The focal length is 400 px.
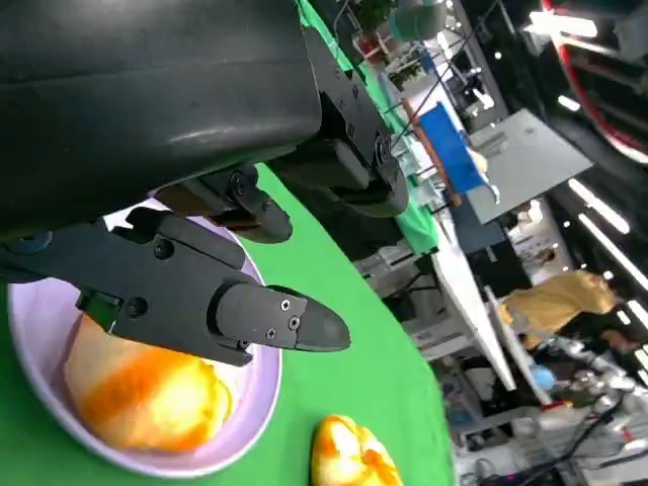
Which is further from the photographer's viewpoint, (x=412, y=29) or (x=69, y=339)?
(x=412, y=29)

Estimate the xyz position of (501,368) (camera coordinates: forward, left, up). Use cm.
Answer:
(125.0, -54.2, -39.1)

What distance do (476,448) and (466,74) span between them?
4940mm

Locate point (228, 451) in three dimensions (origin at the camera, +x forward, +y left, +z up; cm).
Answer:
(24.1, 6.2, -12.6)

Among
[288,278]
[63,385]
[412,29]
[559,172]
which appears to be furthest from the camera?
[412,29]

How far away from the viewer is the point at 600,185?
5160 mm

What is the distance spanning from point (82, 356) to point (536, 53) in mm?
6594

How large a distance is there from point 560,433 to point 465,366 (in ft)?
4.11

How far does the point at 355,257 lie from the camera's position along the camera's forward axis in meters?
1.06

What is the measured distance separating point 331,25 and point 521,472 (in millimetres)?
2549

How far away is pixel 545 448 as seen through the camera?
2.27 metres

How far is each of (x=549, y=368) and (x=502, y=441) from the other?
0.59m

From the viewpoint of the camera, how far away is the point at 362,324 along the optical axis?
571 millimetres

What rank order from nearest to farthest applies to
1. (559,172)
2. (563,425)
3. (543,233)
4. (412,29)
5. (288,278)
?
(288,278), (559,172), (412,29), (563,425), (543,233)

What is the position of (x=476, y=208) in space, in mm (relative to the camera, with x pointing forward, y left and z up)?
(1292, -476, 119)

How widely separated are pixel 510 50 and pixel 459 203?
562.8cm

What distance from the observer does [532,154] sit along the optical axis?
52.28 inches

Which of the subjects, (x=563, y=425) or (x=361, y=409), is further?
(x=563, y=425)

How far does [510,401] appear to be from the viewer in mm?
2990

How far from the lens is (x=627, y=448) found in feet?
7.02

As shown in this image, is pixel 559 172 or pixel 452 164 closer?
pixel 452 164

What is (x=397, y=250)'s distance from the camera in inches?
40.89

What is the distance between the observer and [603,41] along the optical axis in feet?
14.65
